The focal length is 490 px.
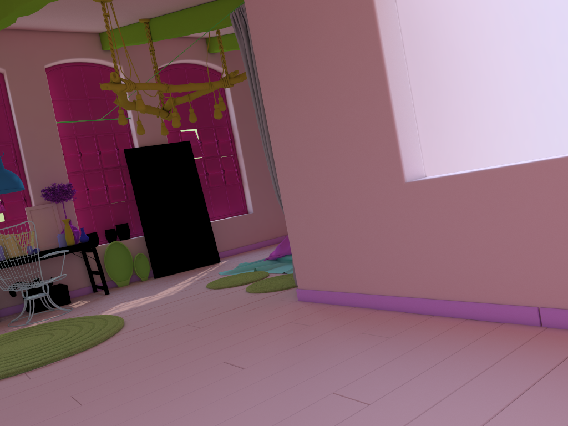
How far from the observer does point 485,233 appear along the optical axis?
2959mm

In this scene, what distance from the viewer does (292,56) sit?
4018 millimetres

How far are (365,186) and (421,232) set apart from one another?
56cm

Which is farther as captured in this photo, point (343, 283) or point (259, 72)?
point (259, 72)

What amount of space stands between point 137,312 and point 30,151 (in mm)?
3529

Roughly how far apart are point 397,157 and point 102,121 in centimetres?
631

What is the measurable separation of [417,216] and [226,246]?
6284mm

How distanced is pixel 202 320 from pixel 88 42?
18.7 ft

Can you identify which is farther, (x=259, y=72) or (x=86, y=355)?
(x=259, y=72)

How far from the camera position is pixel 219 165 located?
9.55 metres

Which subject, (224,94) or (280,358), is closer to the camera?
(280,358)

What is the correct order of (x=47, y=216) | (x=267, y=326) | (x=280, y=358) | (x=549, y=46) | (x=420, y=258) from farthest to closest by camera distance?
(x=47, y=216)
(x=549, y=46)
(x=267, y=326)
(x=420, y=258)
(x=280, y=358)

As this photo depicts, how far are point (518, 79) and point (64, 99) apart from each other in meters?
6.64

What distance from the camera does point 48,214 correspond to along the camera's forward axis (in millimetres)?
7392

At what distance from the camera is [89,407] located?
2.84 m

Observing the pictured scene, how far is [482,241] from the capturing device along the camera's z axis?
9.78 ft

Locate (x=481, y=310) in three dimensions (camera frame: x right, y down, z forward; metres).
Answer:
(1.23, 0.57, 3.06)

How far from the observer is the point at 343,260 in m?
3.99

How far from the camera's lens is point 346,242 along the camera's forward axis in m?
3.91

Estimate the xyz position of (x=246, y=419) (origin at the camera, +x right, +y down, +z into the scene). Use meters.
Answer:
(-0.18, 0.95, 2.32)

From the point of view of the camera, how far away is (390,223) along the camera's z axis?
3.52 m

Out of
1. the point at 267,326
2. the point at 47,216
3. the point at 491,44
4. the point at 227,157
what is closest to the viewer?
the point at 267,326

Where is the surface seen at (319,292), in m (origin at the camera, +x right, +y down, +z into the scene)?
(0.31, 0.64, 4.28)
